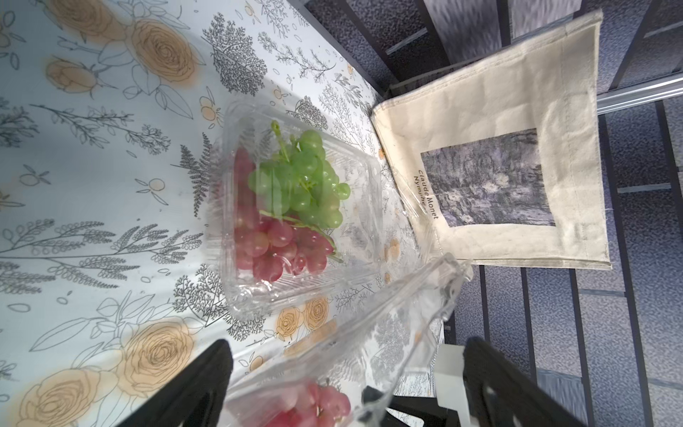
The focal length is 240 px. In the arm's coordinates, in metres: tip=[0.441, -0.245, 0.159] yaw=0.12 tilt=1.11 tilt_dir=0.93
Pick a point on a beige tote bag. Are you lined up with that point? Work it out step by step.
Beige tote bag: at (489, 140)
Where the gripper would land if it went straight down: (192, 315)
Offset right in the picture ≈ 0.285 m
Offset up in the picture ≈ 0.197 m
Picture right, in the arm's axes = (cos(yaw), sin(yaw)) = (cos(0.12), sin(0.12)) = (0.993, 0.120)
Picture up, in the arm's axes = (-sin(yaw), cos(yaw)) = (-0.120, 0.993)
Move = offset right × picture right + offset up × picture up = 0.285 × (0.993, 0.120) + 0.197 × (-0.120, 0.993) = (0.259, 0.230) m
Goal = tip + move = (0.441, -0.245) + (0.259, 0.230) = (0.700, -0.015) m
Length of the move = √(0.259² + 0.230²) = 0.346 m
Lined up (within 0.02 m)? 0.346 ≥ 0.02, so no
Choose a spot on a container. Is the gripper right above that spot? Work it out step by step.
Container: at (352, 269)
Where the gripper would land if it went straight down: (192, 315)
Offset right in the picture ≈ 0.197 m
Offset up in the picture ≈ 0.033 m
Picture right, in the arm's axes = (cos(yaw), sin(yaw)) = (cos(0.12), sin(0.12)) = (0.993, 0.120)
Picture up, in the arm's axes = (-sin(yaw), cos(yaw)) = (-0.120, 0.993)
Move = offset right × picture right + offset up × picture up = 0.197 × (0.993, 0.120) + 0.033 × (-0.120, 0.993) = (0.192, 0.056) m
Goal = tip + move = (0.441, -0.245) + (0.192, 0.056) = (0.633, -0.189) m
Length of the move = √(0.192² + 0.056²) = 0.200 m
Lined up (within 0.02 m)? 0.200 ≥ 0.02, so no
